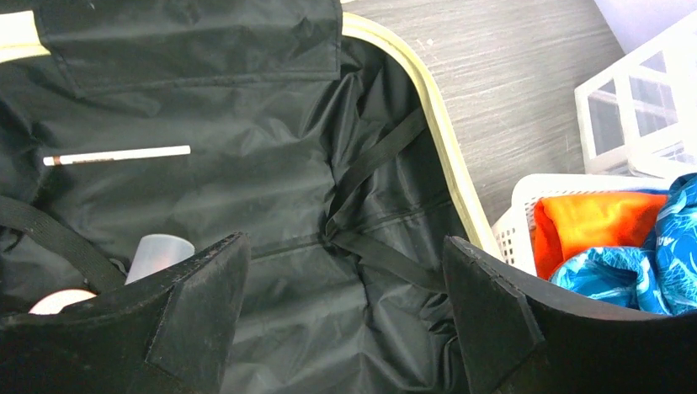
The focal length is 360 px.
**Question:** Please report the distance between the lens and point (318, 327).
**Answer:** roughly 35.9 cm

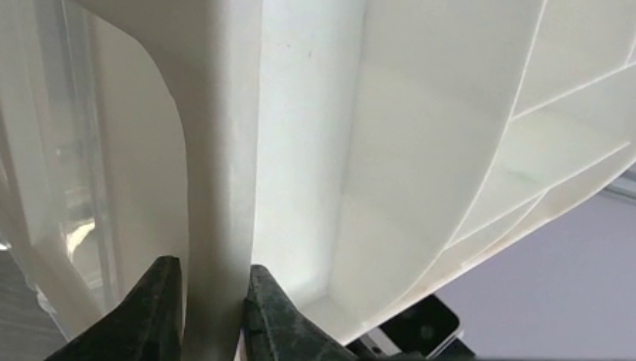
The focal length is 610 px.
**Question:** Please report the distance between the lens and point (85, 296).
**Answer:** roughly 18.9 cm

